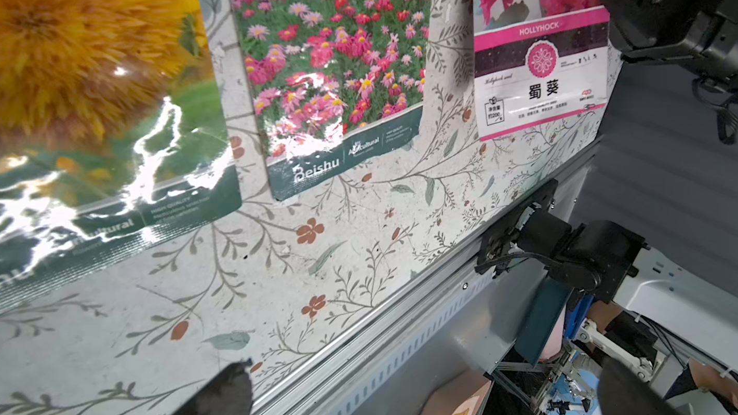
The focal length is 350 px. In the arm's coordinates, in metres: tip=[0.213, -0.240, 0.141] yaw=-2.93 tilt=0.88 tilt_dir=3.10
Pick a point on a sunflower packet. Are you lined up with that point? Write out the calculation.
Sunflower packet: pixel (76, 161)
Going straight down, the gripper lands at: (215, 188)
Error right in the picture ≈ -0.035 m
Error up in the picture ≈ 0.031 m
Picture right, in the arm's axes = (cos(yaw), sin(yaw)) = (cos(-2.93), sin(-2.93)) = (-0.978, -0.210)
Picture up, in the arm's axes = (-sin(yaw), cos(yaw)) = (0.210, -0.978)
Move = error right × picture right + error up × picture up = -0.035 × (-0.978, -0.210) + 0.031 × (0.210, -0.978) = (0.041, -0.023) m
New position = tip + move = (0.213, -0.240) + (0.041, -0.023) = (0.254, -0.263) m
Length of the move = √(0.041² + (-0.023)²) = 0.047 m
Lined up (within 0.02 m)? 0.047 ≥ 0.02, so no
